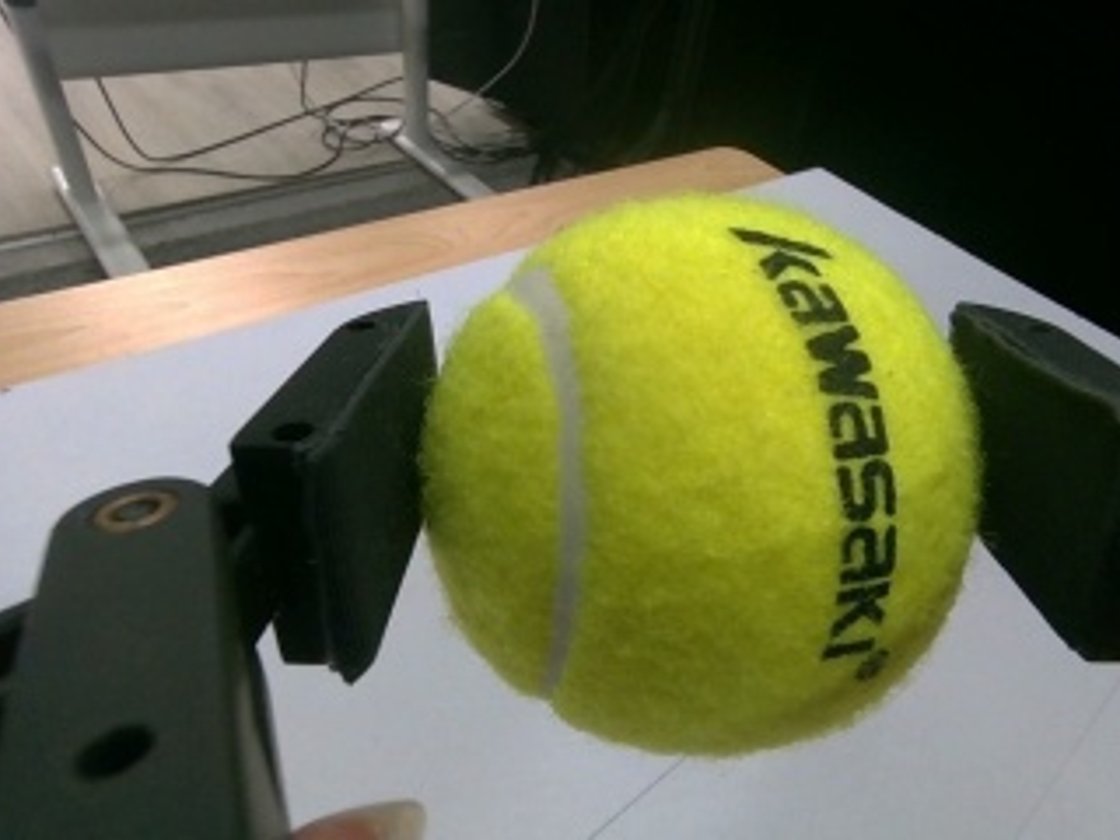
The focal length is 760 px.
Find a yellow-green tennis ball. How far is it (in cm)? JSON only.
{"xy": [698, 460], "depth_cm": 7.6}
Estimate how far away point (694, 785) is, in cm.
25.6
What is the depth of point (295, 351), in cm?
38.2
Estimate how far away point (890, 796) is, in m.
0.27
